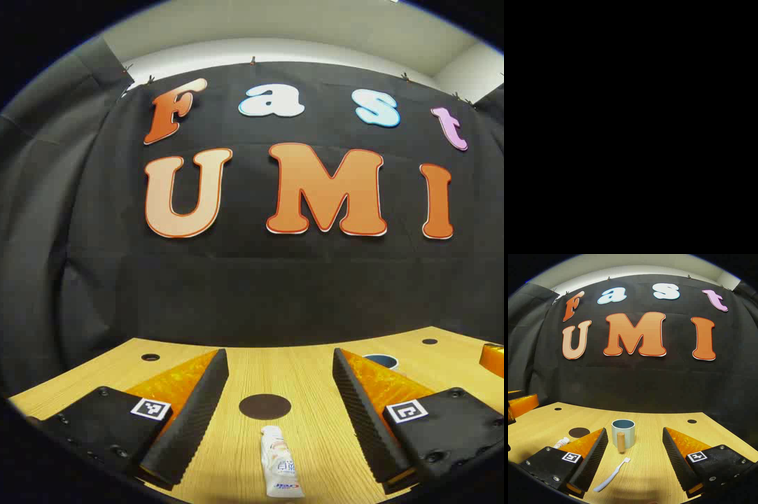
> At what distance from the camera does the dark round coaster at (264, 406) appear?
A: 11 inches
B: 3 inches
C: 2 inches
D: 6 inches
A
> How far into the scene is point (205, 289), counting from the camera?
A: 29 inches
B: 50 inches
A
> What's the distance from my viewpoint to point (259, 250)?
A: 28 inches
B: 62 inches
A
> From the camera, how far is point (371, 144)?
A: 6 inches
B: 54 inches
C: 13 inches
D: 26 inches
D
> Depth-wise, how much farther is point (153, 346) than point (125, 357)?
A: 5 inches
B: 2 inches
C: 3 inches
A
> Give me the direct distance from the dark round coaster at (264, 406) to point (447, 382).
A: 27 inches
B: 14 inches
B
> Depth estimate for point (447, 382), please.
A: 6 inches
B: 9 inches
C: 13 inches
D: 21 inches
B
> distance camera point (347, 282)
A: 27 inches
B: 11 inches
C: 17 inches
A
